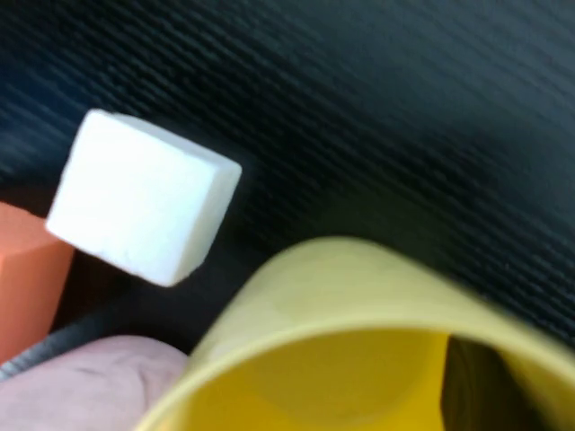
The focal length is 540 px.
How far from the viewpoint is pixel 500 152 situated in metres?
0.161

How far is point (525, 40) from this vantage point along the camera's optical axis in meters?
0.155

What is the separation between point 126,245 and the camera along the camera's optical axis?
0.137 meters

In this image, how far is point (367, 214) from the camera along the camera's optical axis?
16.8 cm

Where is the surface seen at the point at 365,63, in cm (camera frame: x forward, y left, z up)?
(16.1, -2.5, 4.7)

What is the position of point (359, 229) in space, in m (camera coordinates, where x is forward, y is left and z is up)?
(0.169, -0.025, -0.002)

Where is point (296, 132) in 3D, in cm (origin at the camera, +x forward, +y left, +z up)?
(16.7, -0.5, 2.8)

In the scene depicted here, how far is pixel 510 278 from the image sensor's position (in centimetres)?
16.6

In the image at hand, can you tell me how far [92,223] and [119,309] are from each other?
0.181ft

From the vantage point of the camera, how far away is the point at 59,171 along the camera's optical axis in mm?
180

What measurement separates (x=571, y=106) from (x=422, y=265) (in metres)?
0.062

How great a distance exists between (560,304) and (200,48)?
0.440 feet

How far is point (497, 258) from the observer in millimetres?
165

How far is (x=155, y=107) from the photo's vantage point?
0.172 m

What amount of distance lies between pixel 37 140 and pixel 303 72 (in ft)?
0.294

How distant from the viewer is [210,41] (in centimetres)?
16.7

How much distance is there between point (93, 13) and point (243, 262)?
3.57 inches

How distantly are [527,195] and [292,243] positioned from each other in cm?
7.2
